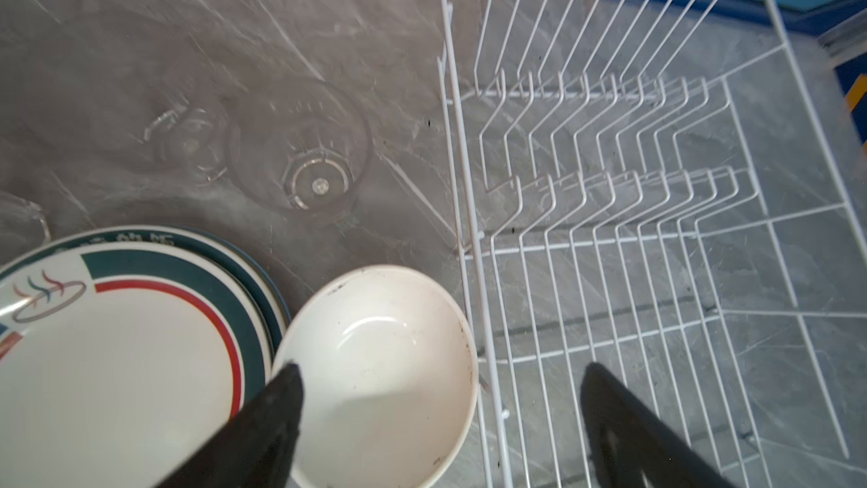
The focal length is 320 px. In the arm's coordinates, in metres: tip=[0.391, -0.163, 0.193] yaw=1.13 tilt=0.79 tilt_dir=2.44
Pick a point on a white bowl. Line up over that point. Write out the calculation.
White bowl: pixel (380, 365)
Going straight down, the gripper lands at: (391, 336)
Offset right in the picture ≈ -0.006 m
Offset up in the picture ≈ -0.017 m
Picture right, in the arm's axes = (cos(yaw), sin(yaw)) = (cos(1.13), sin(1.13)) = (0.427, 0.904)
Picture up, in the arm's axes = (-sin(yaw), cos(yaw)) = (-0.904, 0.427)
Move = offset right × picture right + offset up × picture up = -0.006 × (0.427, 0.904) + (-0.017) × (-0.904, 0.427) = (0.013, -0.013) m
Target = tip + move = (0.391, -0.163) + (0.013, -0.013) = (0.404, -0.176) m
Distance to move = √(0.013² + (-0.013)²) = 0.018 m
Already lined up (within 0.02 m)? 0.018 < 0.02, so yes
